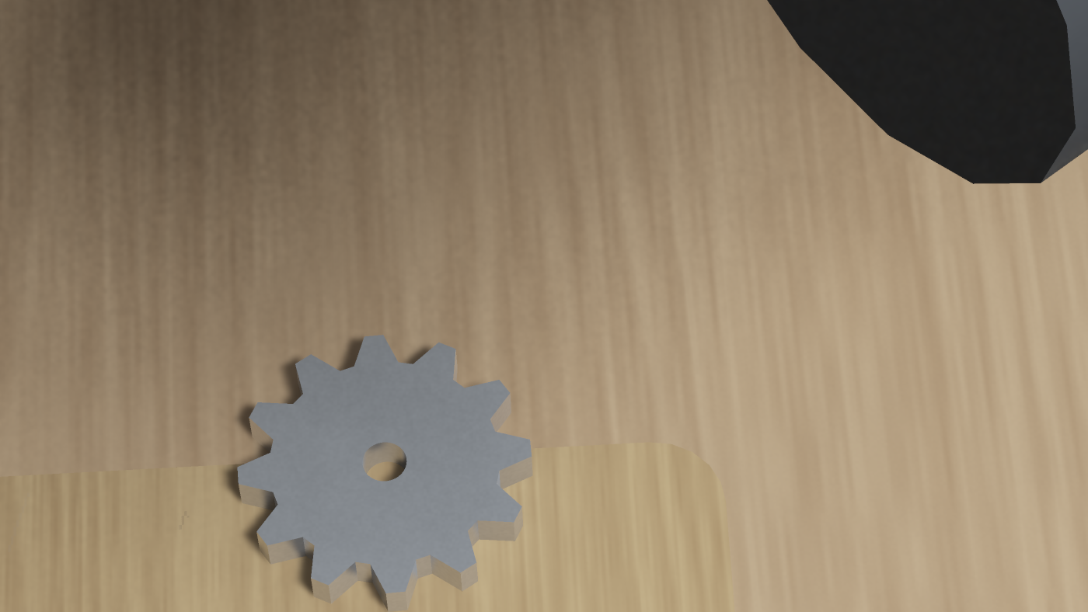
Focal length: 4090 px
Straight-line distance, the gear located at (399, 510) to the point at (745, 487): six centimetres.
The distance from the point at (707, 81) to the point at (353, 284) is eight centimetres.
The distance from the camera to the point at (707, 81) comes out to seventy-six centimetres.
The scene depth at the gear located at (399, 510) is seventy centimetres.
The image puts the point at (1061, 542) at a depth of seventy-one centimetres.
